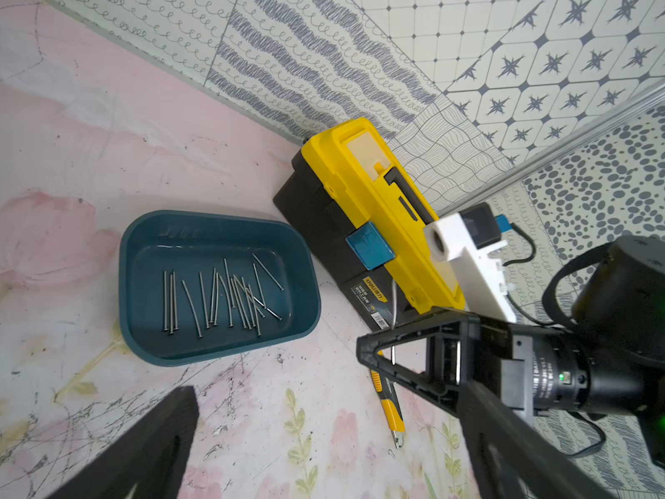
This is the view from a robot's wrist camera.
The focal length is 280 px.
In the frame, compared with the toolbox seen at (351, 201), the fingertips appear lower.
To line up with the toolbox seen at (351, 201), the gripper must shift right.
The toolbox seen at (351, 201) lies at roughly 41.9cm from the camera.
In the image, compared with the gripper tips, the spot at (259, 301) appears higher.
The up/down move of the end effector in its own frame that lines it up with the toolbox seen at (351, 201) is 4.9cm down.
